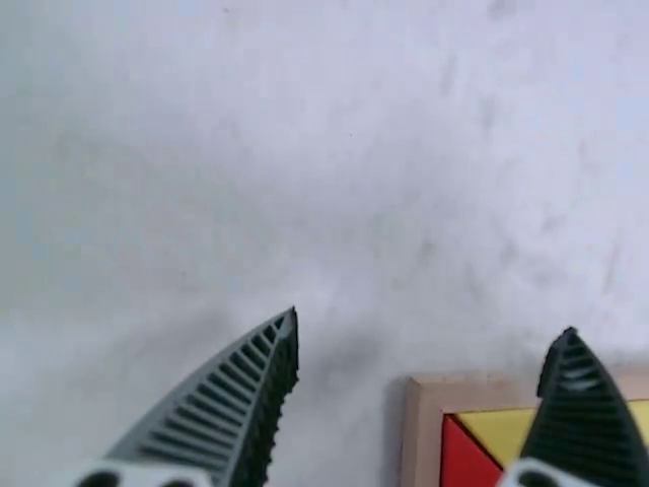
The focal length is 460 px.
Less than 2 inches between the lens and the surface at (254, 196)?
no
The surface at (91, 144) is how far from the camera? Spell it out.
five inches
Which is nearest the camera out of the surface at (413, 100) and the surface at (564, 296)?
the surface at (413, 100)
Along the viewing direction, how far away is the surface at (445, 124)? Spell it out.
five inches
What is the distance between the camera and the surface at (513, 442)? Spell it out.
six inches
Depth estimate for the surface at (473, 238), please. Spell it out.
six inches
